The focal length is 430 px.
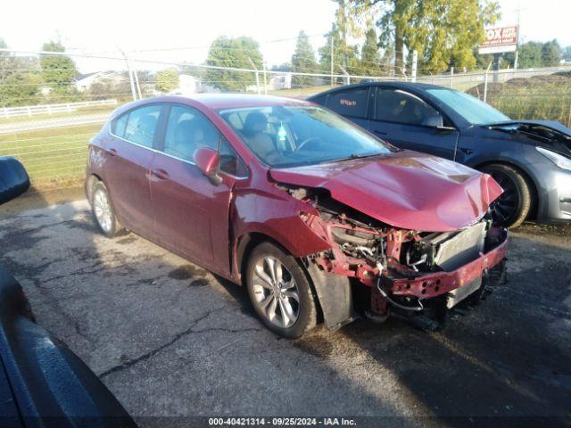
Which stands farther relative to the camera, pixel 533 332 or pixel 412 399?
pixel 533 332

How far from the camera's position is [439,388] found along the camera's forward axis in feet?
8.54

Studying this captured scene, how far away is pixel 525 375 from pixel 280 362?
1.55 metres

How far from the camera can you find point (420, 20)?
61.1 ft

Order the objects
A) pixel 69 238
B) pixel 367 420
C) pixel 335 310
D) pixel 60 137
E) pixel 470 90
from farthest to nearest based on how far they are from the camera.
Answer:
pixel 470 90, pixel 60 137, pixel 69 238, pixel 335 310, pixel 367 420

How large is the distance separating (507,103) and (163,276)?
12.3 metres

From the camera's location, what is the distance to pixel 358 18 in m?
19.6

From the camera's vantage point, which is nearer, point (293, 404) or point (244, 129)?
point (293, 404)

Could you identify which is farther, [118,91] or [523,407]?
[118,91]

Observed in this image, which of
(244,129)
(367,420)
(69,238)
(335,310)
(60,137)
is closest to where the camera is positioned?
(367,420)

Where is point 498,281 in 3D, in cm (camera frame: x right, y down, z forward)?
(159, 50, 321)

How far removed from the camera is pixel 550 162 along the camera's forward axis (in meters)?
4.89

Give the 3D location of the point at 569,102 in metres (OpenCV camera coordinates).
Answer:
(7.61, -3.00, 11.52)

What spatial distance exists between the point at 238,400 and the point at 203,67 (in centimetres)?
877

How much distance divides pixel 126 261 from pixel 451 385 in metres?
3.48

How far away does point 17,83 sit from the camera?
358 inches

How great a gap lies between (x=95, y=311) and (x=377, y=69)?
20.0 m

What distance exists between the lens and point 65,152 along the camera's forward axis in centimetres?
984

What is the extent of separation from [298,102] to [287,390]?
2859 millimetres

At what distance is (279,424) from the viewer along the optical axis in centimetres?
236

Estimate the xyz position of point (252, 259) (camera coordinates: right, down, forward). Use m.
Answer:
(-0.25, 0.34, 3.22)

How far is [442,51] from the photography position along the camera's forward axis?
19438 millimetres

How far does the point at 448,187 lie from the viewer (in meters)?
2.81
